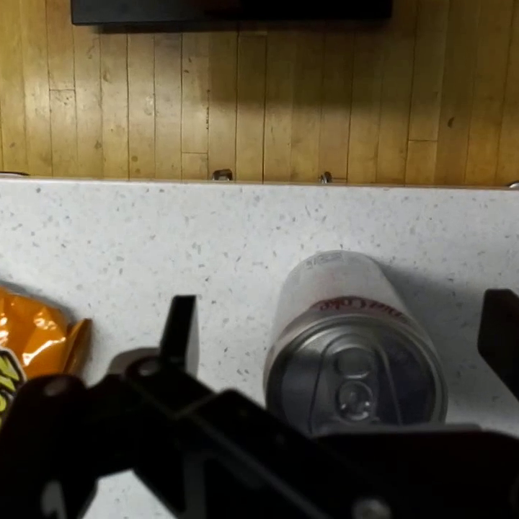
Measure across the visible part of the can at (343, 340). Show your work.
True span ~ 4.7 cm
Endpoints: (271, 348), (425, 332)
Span in the image = sqrt((425 - 271)**2 + (348 - 332)**2) = 155 px
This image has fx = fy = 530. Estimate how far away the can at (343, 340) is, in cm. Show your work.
Distance = focal length * true span / span in the image = 530 * 4.7 / 155 = 16.1 cm
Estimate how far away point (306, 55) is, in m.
1.08
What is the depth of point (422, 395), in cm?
15.7
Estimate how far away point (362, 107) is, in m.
1.09
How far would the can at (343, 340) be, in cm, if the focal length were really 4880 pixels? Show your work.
Distance = focal length * true span / span in the image = 4880 * 4.7 / 155 = 148.0 cm
